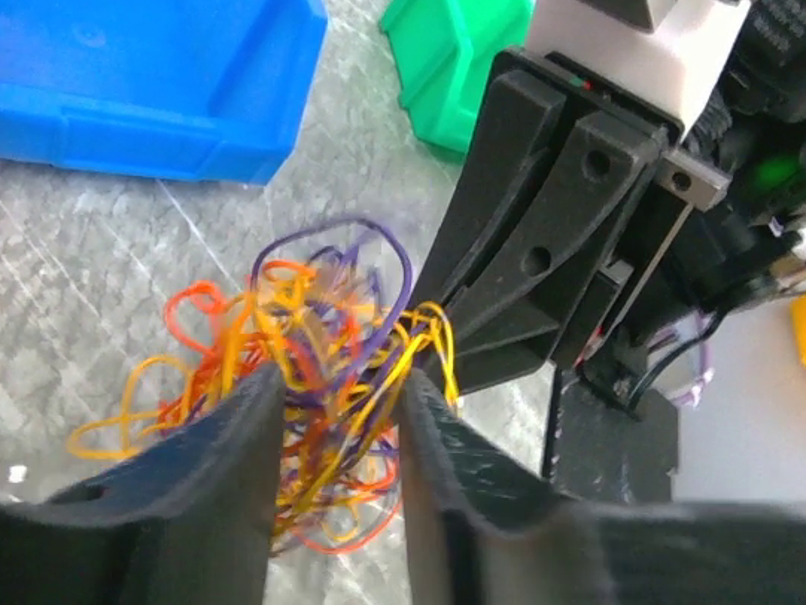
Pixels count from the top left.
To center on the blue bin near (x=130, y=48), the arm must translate left.
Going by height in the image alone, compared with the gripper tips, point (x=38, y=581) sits lower.
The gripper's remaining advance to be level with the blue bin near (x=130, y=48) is 27.6 centimeters.
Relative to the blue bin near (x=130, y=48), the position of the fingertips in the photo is lower.
